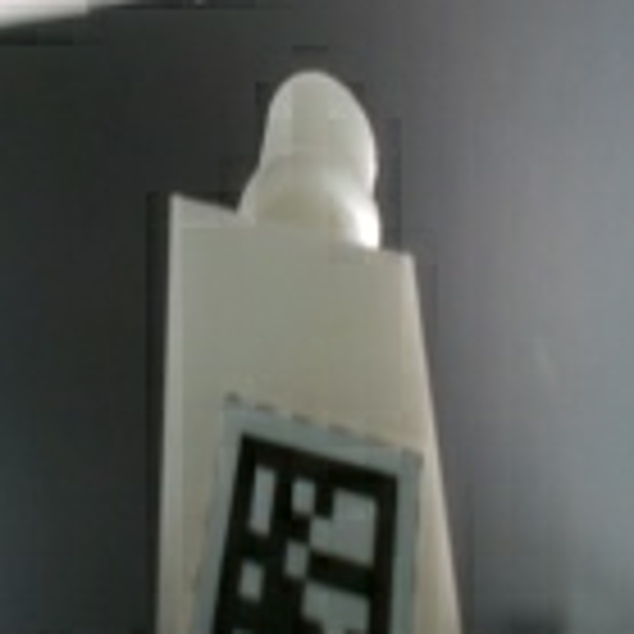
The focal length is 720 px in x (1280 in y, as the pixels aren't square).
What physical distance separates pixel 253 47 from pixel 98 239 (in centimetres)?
8.5

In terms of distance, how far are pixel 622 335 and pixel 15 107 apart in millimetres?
277

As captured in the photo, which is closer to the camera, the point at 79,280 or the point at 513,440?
the point at 79,280

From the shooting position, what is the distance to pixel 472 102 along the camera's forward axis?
11.55 inches

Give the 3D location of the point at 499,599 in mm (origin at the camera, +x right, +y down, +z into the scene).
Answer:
(107, 94, 433)

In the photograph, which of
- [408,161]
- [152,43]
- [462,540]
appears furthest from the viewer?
[462,540]

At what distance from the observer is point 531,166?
1.013 feet

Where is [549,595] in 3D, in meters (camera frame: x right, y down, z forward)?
(0.136, 0.092, 0.434)

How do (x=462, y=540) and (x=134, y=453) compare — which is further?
(x=462, y=540)

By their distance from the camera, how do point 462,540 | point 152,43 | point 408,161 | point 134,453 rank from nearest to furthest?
point 152,43 → point 408,161 → point 134,453 → point 462,540

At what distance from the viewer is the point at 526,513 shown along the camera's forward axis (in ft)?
1.320

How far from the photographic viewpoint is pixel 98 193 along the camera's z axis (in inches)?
11.59

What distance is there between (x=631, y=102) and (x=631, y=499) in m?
0.153

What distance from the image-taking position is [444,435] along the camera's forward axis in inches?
14.64

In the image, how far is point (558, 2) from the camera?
0.916 ft

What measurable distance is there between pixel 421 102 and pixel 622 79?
79 mm

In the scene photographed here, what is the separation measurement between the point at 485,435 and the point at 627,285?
7.7cm

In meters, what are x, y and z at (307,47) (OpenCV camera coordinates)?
(-0.004, -0.058, 0.276)

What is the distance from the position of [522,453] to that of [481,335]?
58 mm

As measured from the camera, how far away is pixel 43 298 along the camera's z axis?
31.4 cm

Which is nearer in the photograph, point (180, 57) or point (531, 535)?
point (180, 57)

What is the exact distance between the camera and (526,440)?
1.239ft

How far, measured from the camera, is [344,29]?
275mm
